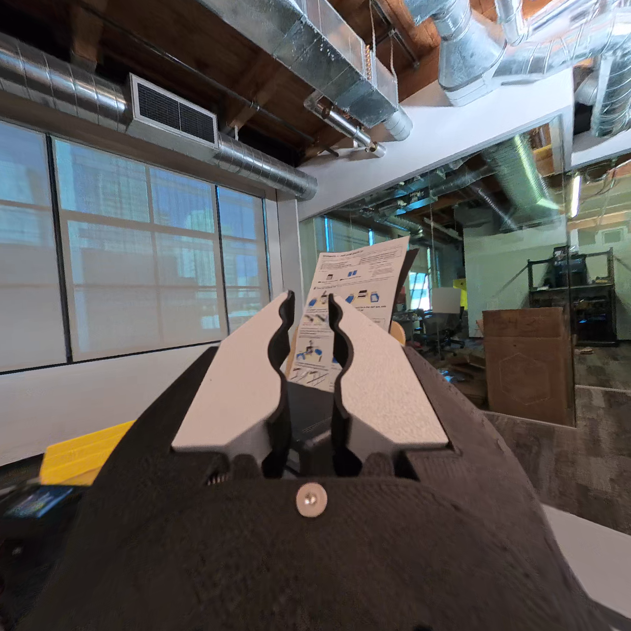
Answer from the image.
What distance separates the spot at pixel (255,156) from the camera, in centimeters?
294.6 centimeters
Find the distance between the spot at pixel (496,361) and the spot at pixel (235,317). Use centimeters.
300.3 centimeters
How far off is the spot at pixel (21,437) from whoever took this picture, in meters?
2.097 meters
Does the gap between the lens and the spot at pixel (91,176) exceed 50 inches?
yes
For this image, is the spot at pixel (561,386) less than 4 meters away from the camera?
yes
